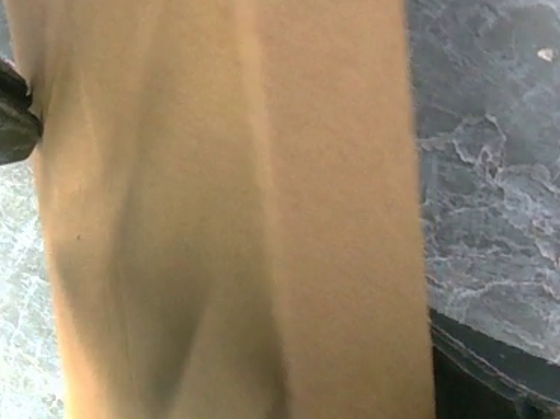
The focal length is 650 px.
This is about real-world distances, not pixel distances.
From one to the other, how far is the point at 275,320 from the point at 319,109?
0.026m

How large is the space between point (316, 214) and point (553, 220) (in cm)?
9.2

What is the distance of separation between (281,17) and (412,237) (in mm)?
32

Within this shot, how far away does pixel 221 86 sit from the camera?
80 millimetres

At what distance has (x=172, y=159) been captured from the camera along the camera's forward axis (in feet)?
0.307

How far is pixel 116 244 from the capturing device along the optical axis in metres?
0.120

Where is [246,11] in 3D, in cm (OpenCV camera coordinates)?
(-0.4, -2.2, 7.3)

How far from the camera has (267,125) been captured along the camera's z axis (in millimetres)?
76

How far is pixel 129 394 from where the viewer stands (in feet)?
0.426

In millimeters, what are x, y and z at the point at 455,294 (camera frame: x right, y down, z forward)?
(40, 20, 159)

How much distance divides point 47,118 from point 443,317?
0.090m

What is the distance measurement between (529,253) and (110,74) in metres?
0.102

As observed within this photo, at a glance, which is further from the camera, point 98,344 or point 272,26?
point 98,344

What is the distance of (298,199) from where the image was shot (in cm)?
7.8

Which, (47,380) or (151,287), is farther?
(47,380)

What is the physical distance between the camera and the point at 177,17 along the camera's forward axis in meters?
0.085

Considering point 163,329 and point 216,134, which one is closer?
point 216,134

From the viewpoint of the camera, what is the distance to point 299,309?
0.080 meters

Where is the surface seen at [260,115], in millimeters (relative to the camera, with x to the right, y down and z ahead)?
(-2, -11, 75)

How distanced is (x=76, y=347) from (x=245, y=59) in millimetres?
107

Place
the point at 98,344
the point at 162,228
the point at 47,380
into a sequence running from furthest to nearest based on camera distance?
the point at 47,380 > the point at 98,344 > the point at 162,228

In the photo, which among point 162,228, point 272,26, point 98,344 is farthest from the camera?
point 98,344

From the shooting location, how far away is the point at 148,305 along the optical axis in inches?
4.42
